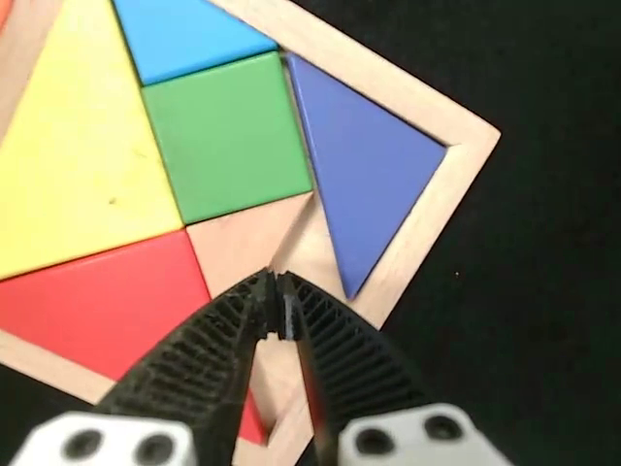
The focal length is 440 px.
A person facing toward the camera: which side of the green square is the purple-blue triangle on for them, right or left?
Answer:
Left.
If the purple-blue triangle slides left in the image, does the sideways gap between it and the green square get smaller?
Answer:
Yes.
